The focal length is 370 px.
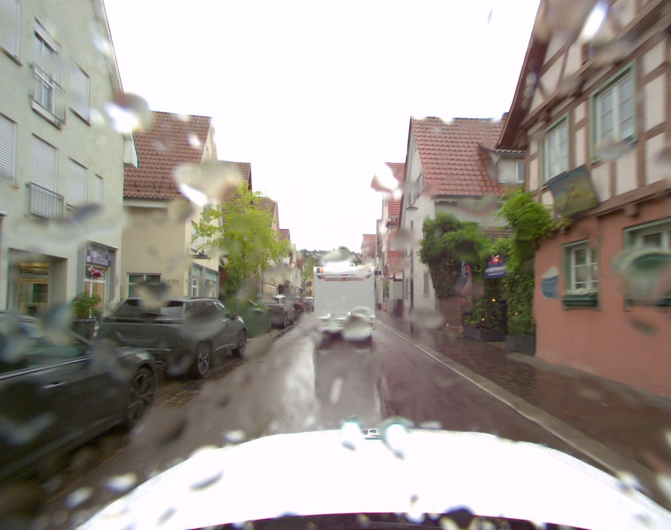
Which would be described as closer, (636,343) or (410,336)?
(636,343)

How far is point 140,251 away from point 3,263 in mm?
9769

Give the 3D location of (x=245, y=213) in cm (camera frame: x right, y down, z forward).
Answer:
(-323, -186, 1414)

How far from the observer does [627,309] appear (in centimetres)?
536

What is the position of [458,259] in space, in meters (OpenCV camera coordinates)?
(4.33, -0.19, 12.29)

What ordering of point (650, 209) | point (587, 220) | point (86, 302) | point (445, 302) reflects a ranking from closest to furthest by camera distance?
point (650, 209)
point (587, 220)
point (86, 302)
point (445, 302)

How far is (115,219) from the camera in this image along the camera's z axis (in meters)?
13.7

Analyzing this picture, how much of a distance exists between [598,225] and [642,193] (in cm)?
109

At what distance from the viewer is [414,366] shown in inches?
305

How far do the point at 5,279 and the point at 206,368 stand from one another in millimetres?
5249

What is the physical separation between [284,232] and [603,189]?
48.9 metres

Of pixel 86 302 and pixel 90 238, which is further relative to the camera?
pixel 90 238

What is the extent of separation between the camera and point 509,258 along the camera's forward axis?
8.48m

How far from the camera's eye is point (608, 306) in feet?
18.9

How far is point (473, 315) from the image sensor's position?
39.4 feet

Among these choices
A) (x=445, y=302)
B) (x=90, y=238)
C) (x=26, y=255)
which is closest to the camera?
(x=26, y=255)

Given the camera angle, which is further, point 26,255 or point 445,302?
point 445,302

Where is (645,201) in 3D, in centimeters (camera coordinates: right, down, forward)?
(465, -94, 508)

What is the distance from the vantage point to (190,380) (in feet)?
21.9

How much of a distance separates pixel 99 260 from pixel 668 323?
47.4ft

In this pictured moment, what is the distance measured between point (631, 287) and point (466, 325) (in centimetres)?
717

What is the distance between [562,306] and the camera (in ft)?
23.1

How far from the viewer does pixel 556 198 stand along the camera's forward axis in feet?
22.2
